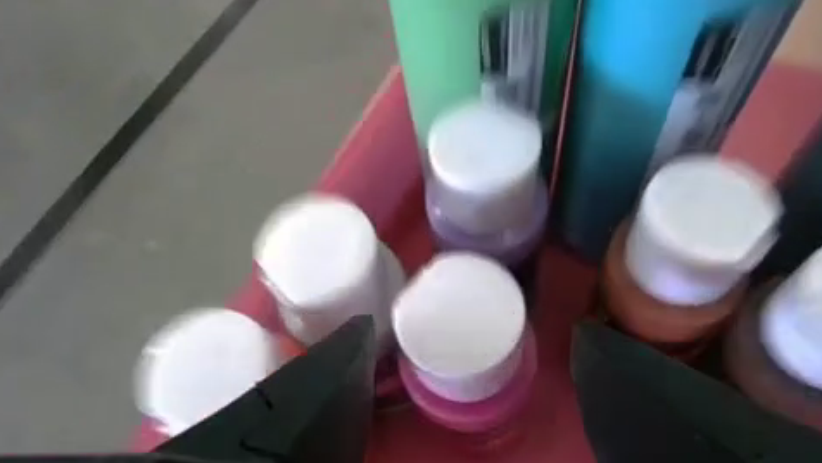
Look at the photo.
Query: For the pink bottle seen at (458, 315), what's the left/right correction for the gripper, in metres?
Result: left: 0.003 metres
